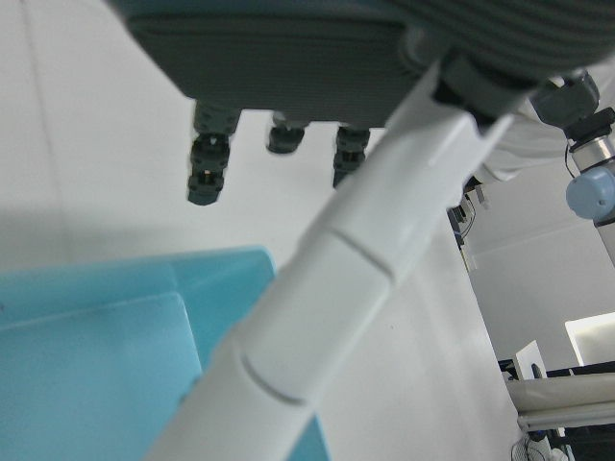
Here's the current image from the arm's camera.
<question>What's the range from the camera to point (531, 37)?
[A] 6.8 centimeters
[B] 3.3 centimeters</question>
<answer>[A]</answer>
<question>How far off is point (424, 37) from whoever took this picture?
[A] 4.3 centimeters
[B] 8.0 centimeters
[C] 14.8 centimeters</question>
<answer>[B]</answer>
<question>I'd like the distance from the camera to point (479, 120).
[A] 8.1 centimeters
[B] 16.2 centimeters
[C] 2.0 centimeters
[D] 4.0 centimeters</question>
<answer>[A]</answer>
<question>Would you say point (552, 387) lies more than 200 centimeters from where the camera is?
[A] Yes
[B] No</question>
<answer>[B]</answer>
